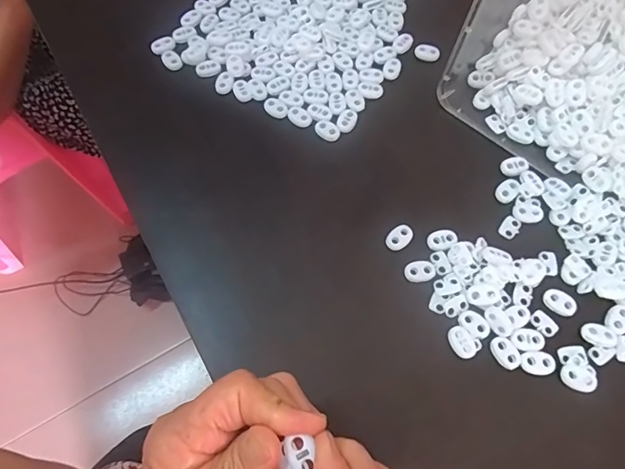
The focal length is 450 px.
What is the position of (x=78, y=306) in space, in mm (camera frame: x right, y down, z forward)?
(-582, 179, 1117)

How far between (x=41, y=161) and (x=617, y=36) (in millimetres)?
973

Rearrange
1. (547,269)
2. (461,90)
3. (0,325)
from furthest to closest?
(0,325) > (461,90) > (547,269)

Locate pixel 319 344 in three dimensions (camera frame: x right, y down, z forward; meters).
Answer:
(0.005, 0.078, 0.318)

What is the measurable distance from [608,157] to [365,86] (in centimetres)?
20.3

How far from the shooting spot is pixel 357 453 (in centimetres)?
20.8

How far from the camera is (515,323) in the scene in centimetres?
31.6

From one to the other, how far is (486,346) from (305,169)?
0.193 m

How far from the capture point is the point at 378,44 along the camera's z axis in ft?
1.374

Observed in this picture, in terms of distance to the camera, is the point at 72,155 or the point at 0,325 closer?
the point at 72,155

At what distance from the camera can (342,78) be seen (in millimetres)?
405

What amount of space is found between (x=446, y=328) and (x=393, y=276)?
52 mm

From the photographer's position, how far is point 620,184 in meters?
0.347

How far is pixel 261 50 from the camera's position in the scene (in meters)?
0.417

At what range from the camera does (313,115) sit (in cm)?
39.0

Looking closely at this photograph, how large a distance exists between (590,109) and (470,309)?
188mm

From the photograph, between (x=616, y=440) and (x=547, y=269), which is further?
(x=547, y=269)

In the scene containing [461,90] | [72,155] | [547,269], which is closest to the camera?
[547,269]

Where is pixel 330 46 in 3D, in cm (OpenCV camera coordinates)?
(1.7, -17.4, 41.6)

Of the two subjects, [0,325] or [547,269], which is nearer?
[547,269]

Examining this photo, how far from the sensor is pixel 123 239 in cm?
112.7

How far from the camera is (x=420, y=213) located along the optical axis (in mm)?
348

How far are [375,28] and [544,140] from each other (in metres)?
0.186
